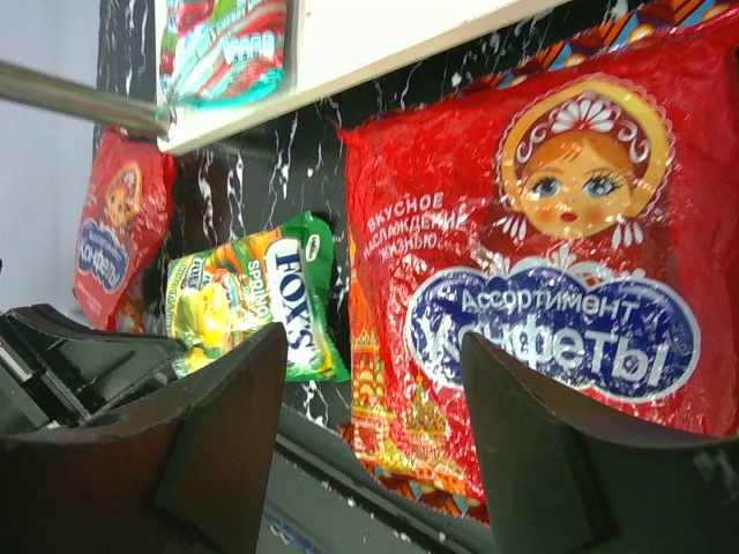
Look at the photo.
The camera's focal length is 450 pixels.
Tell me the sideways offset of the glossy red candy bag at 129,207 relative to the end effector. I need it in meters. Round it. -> left 0.24
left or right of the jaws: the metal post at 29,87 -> left
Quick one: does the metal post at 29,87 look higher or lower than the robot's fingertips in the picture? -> Higher
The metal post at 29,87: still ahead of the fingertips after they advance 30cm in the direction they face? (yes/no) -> No
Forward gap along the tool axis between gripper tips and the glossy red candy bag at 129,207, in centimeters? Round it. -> 27
